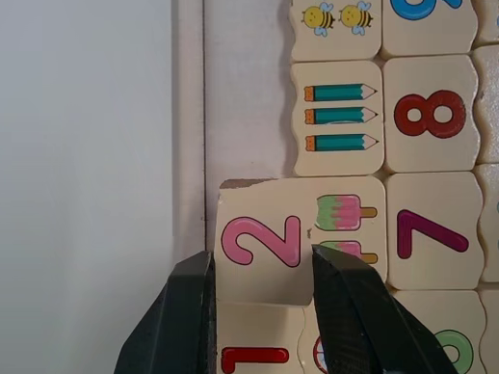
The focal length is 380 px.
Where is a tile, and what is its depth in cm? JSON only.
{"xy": [337, 119], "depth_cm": 11.9}
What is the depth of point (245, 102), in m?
0.12
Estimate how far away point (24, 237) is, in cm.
13.2
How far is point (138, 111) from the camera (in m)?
0.13
